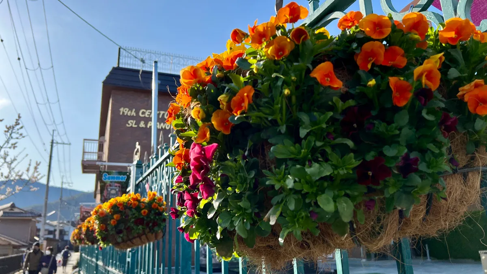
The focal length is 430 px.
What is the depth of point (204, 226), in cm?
180.1
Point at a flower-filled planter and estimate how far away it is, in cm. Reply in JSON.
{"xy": [130, 221], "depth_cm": 360.5}
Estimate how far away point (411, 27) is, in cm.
165.4
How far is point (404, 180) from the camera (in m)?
1.56
